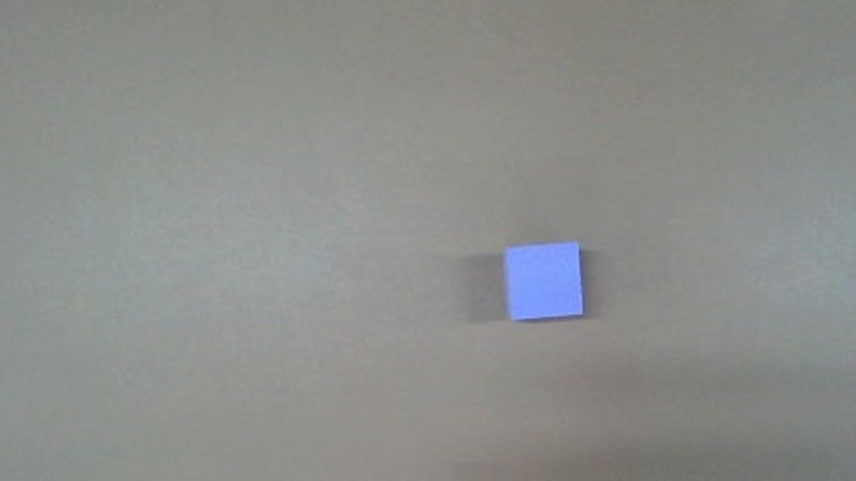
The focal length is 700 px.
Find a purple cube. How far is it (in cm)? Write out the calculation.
Position in the image: (542, 274)
Edge pixels: (541, 243), (545, 316)
Span in the image = √((545 - 541)² + (316 - 243)²) = 73 px
True span ≈ 6.1 cm
Distance = focal length × true span / span in the image = 700 × 6.1 / 73 = 58.5 cm
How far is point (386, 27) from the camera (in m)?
0.62
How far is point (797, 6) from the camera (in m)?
0.62
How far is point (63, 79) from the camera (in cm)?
62.2
